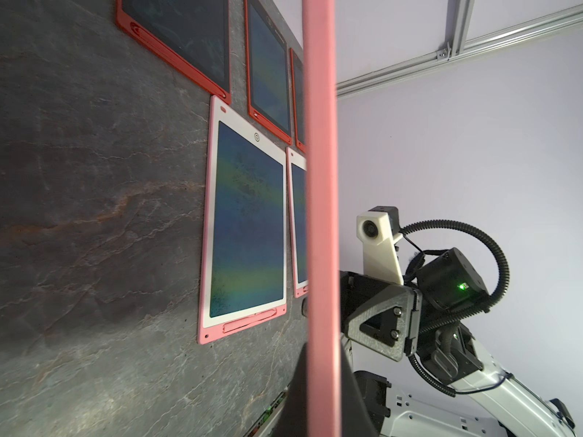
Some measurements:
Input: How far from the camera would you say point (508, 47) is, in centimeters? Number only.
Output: 62
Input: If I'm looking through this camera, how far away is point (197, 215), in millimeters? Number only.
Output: 294
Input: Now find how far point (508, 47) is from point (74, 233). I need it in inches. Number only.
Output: 39
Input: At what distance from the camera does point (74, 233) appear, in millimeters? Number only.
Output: 195
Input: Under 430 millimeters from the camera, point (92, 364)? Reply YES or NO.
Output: YES
